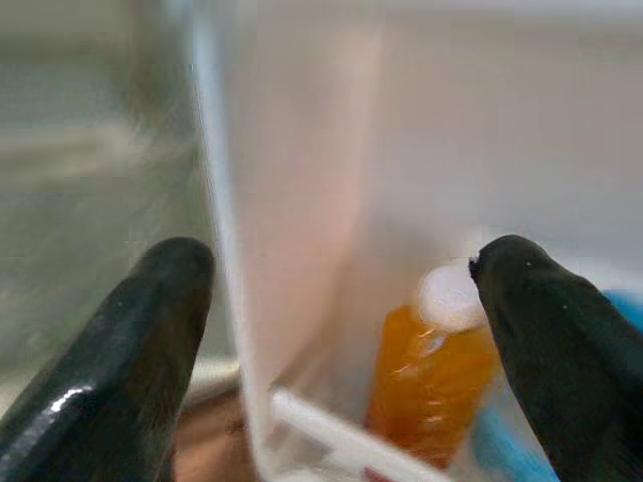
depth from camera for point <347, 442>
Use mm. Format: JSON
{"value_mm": 209}

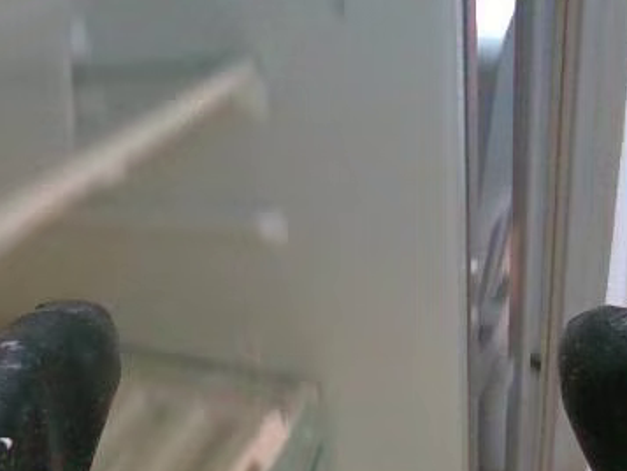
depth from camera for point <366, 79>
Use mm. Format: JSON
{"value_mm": 282}

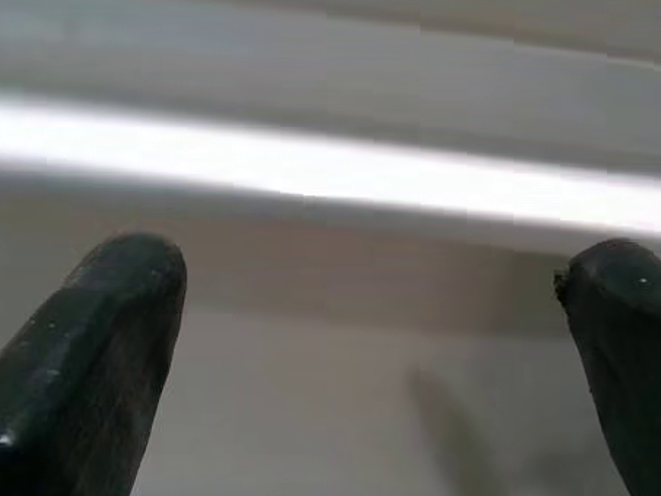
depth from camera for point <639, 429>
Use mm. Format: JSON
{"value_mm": 78}

